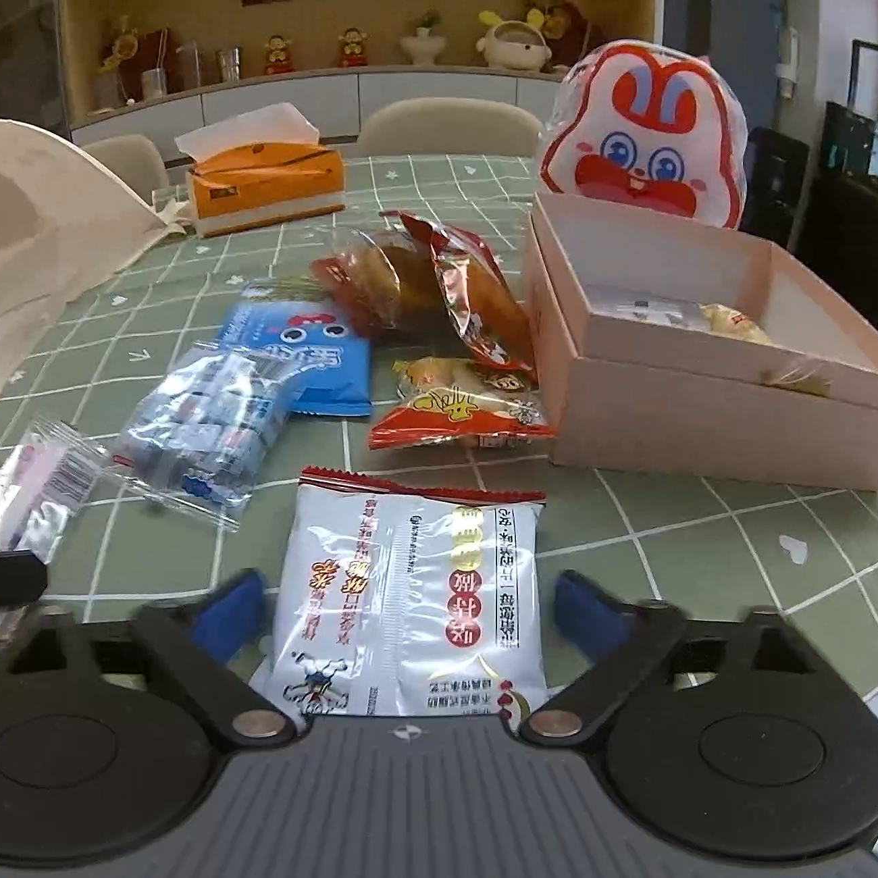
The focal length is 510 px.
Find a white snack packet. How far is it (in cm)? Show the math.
Pixel: (412, 595)
Edges: (279, 586), (540, 617)
Apparent size = √((540 - 279)² + (617 - 586)²) = 263 px
True size ≈ 6.6 cm
Distance from the camera = focal length × true size / apparent size = 510 × 6.6 / 263 = 12.8 cm
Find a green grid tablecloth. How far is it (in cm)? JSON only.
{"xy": [706, 541], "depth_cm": 16.7}
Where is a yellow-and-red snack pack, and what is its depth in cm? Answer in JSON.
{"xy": [456, 406], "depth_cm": 20.1}
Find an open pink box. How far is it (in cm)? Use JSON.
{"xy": [706, 419], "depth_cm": 17.4}
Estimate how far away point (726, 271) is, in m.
0.304
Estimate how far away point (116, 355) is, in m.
0.271
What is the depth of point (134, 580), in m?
0.157
